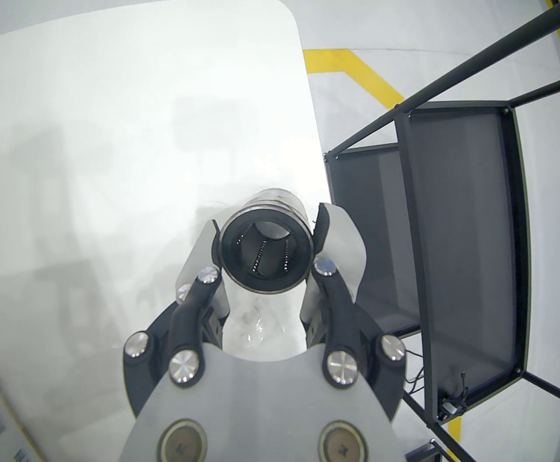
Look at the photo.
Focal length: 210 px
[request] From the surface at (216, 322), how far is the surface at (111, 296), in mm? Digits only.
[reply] 130
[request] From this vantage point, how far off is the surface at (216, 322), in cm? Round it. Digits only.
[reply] 9
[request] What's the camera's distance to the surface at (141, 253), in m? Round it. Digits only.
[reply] 0.17
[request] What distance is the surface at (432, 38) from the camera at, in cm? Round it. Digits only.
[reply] 94
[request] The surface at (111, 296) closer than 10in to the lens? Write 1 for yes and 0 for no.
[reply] 1
